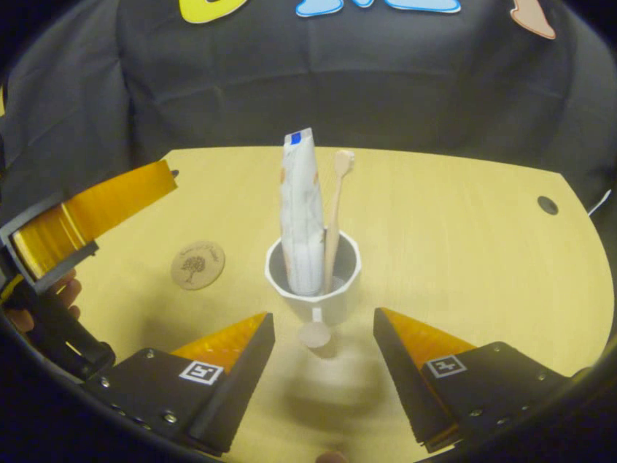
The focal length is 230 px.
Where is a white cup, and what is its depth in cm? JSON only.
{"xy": [324, 308], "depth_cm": 17.9}
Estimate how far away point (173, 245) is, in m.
0.34
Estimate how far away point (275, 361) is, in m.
0.20
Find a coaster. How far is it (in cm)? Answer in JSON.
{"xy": [198, 264], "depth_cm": 30.3}
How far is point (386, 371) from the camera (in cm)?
17.7
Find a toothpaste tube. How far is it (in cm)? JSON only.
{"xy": [301, 197], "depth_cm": 17.5}
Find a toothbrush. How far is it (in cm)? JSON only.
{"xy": [343, 155], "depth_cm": 15.5}
